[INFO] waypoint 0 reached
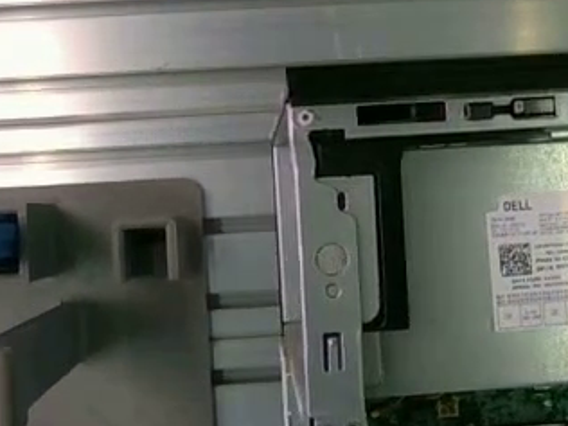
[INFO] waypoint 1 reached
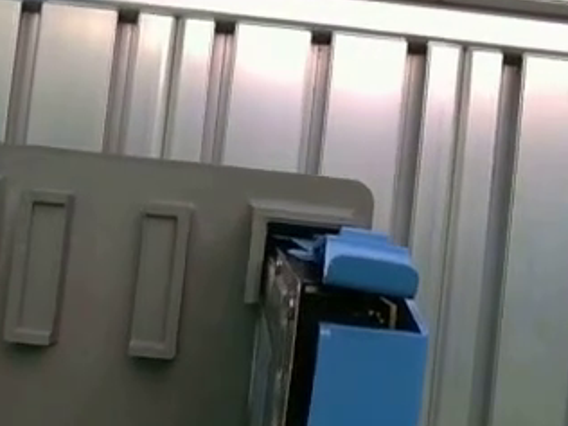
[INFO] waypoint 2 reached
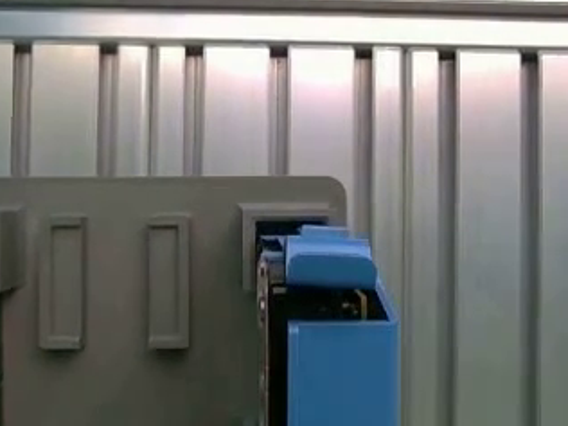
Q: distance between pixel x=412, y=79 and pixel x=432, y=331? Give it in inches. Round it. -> 5
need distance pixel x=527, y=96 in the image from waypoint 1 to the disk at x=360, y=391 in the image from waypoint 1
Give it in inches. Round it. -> 8
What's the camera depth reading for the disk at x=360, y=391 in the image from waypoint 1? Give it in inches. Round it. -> 5
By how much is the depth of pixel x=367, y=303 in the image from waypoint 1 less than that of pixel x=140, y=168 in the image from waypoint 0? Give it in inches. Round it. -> 9
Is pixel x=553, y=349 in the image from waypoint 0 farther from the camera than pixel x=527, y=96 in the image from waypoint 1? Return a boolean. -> false
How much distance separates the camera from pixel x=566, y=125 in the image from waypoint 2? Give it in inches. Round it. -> 13
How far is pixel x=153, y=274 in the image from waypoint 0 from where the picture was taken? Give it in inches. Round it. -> 14
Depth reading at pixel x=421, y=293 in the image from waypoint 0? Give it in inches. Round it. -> 9
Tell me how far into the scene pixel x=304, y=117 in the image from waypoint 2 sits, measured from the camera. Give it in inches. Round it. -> 13
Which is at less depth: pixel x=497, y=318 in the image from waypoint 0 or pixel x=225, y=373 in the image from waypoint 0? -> pixel x=497, y=318 in the image from waypoint 0
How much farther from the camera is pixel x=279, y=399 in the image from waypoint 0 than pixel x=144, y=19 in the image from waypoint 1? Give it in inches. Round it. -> 4
